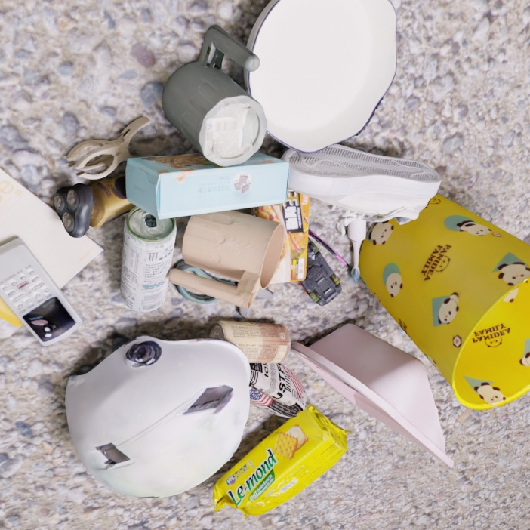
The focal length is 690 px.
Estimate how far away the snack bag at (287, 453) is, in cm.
116.8
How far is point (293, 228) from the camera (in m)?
0.885
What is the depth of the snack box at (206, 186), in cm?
77.1
